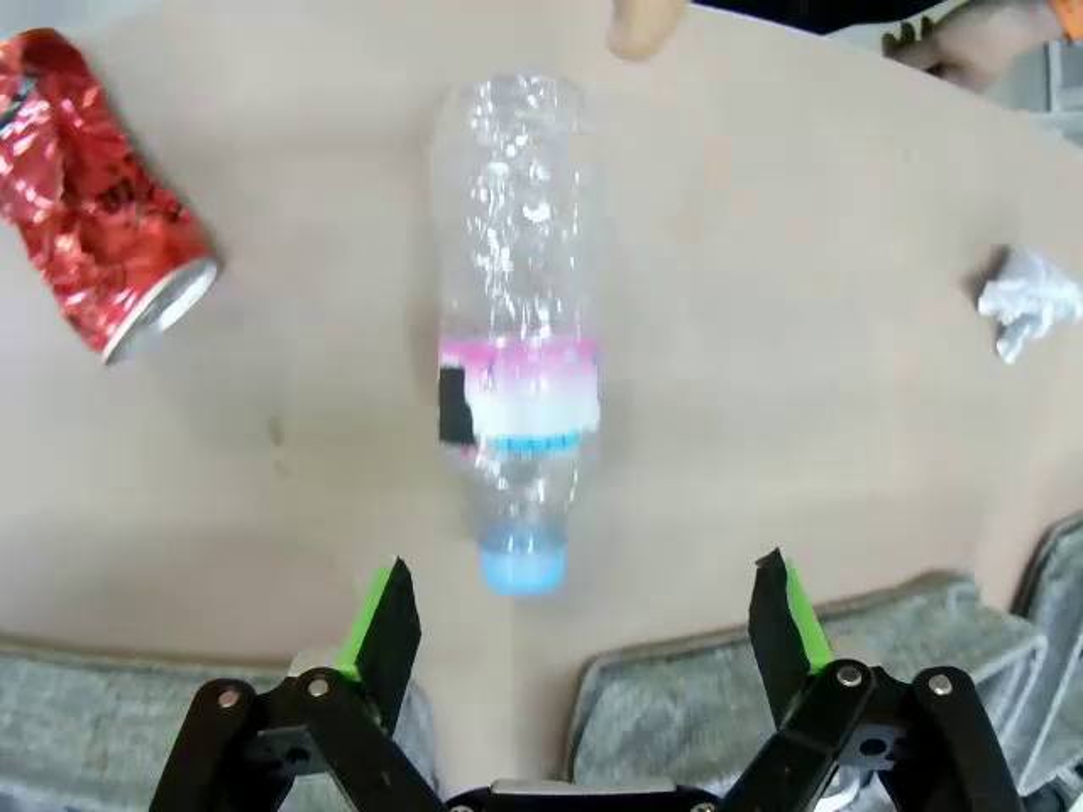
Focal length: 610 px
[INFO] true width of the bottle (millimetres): 46
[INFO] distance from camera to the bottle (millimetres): 170
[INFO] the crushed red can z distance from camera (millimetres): 148
